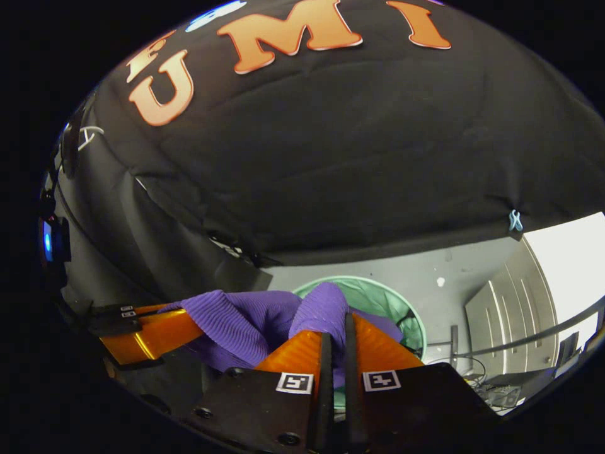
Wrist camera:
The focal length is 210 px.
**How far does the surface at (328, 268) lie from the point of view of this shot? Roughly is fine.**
around 987 mm

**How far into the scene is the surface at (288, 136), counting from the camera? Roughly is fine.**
around 589 mm

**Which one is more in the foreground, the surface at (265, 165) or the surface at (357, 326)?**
the surface at (357, 326)

